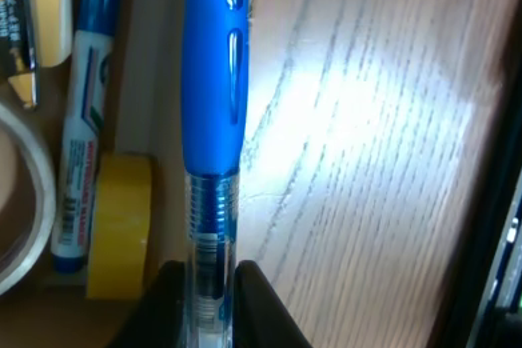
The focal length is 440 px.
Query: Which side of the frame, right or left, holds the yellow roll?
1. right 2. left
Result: 2
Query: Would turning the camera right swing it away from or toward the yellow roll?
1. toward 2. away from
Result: 2
